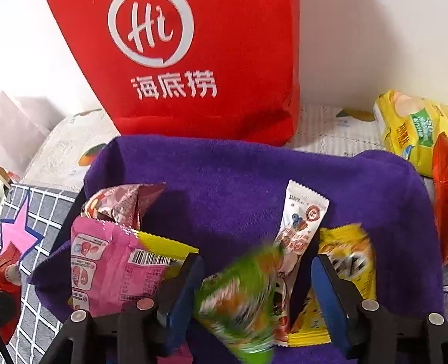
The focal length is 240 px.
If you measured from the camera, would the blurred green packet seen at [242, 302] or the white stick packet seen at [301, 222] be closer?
blurred green packet
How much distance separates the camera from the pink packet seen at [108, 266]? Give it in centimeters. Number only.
13.5
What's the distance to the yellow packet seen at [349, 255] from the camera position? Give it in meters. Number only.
0.113
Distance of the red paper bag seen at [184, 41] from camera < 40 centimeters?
yes
